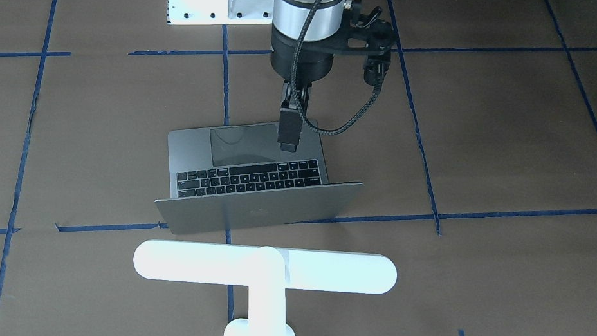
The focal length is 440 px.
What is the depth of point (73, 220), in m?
0.823
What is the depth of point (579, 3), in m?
1.112
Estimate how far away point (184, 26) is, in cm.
101.6
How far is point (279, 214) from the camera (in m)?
0.843
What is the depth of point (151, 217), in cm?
83.6
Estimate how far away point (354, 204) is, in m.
0.863
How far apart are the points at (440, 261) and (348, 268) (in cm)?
43.8
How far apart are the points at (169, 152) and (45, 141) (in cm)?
24.7
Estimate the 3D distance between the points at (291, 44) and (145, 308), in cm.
52.4
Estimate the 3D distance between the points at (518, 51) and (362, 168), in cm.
50.0
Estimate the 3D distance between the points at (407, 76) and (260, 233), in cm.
49.5
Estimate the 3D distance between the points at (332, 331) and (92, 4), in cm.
88.1
